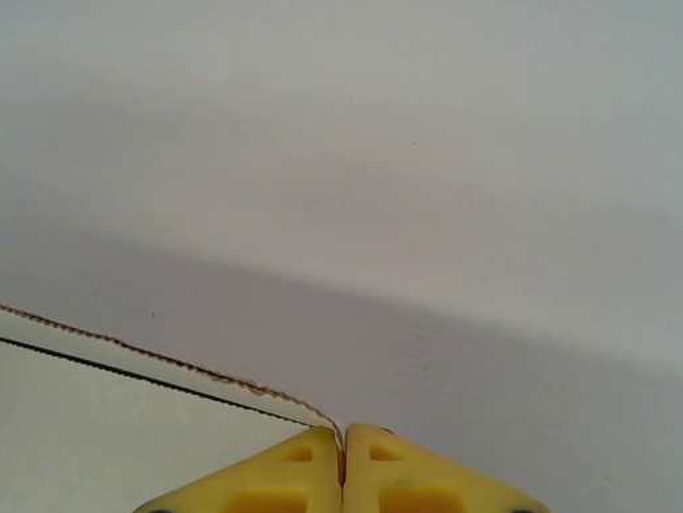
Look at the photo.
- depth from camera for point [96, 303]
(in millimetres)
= 276
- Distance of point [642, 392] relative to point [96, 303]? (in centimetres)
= 26.0
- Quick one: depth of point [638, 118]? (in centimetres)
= 26.6
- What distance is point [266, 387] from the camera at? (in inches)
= 8.9
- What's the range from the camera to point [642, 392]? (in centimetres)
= 19.7
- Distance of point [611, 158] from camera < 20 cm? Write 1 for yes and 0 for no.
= 0
